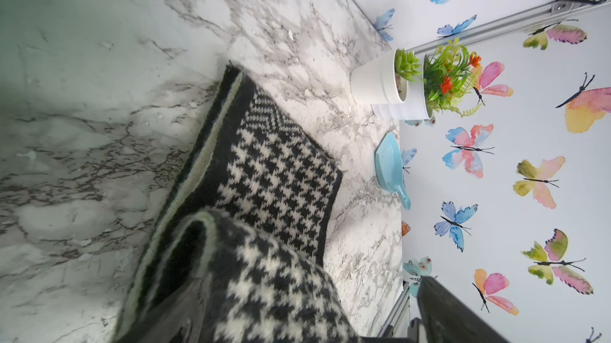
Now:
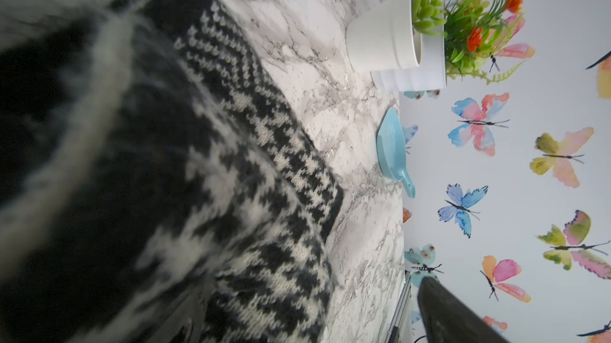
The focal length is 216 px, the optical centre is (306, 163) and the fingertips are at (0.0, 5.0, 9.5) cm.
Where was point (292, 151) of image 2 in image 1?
[303, 157]
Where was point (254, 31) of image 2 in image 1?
[289, 83]
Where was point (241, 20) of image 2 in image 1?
[282, 77]
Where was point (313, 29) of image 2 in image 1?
[325, 77]
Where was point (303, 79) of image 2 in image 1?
[317, 110]
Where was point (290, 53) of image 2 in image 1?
[310, 93]
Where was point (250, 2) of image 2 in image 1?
[288, 67]
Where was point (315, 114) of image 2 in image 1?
[324, 133]
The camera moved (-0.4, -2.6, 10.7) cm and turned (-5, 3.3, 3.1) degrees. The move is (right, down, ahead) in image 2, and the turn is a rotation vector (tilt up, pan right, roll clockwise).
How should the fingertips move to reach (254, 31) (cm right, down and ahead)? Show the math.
Match in image 1: (289, 83)
Lens distortion: small
Corrected for the turn = (289, 83) rotated by (5, -3.3, -3.1) degrees = (271, 62)
Parallax in y = 62 - 31 = 31 px
Pixels from centre = 62 - 163 = -101 px
Depth = (focal length × move down - pixels from centre × move ahead) / parallax = (216 × (-2.6) - (-101) × 10.7) / 31 = (-561.6 - (-1080.7)) / 31 = 519.1 / 31 = 16.7 cm
Right of the camera ≈ -4.0 cm
Down from the camera ≈ -9.6 cm
From the fingertips = (right, down, depth) - fingertips = (-4.0, -9.6, 16.7) - (0.0, 5.0, 9.5) = (-4.0, -14.6, 7.2) cm
Would the fingertips close on that exact spot? no
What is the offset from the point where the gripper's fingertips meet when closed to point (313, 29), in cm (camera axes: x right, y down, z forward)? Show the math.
Match in image 1: (325, 77)
Lens distortion: small
Corrected for the turn = (325, 77) rotated by (5, -3.3, -3.1) degrees = (308, 54)
Parallax in y = 54 - 29 = 25 px
Pixels from centre = 54 - 163 = -109 px
Depth = (focal length × move down - pixels from centre × move ahead) / parallax = (216 × (-2.6) - (-109) × 10.7) / 25 = (-561.6 - (-1166.3)) / 25 = 604.7 / 25 = 24.2 cm
Right of the camera ≈ 0.7 cm
Down from the camera ≈ -14.1 cm
From the fingertips = (right, down, depth) - fingertips = (0.7, -14.1, 24.2) - (0.0, 5.0, 9.5) = (0.7, -19.1, 14.7) cm
Would the fingertips close on that exact spot? no
